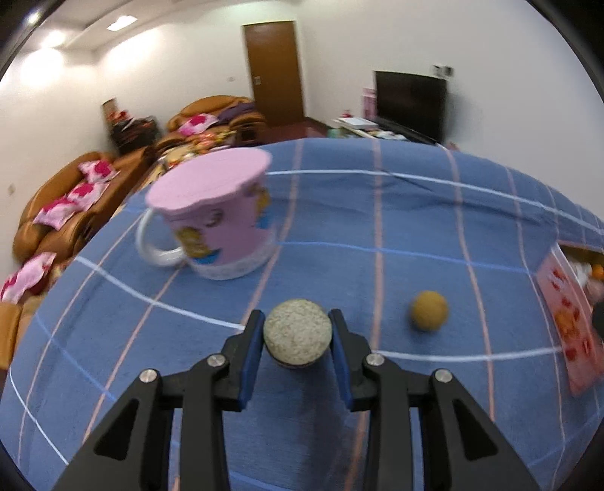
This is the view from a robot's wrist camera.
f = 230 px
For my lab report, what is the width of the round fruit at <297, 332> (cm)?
3.1 cm
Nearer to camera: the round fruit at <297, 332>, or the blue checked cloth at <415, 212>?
the round fruit
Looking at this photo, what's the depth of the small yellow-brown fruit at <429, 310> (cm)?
12.2 cm
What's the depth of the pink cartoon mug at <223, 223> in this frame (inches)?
5.8 in
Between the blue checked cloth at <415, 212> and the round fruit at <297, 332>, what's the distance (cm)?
17.7 cm
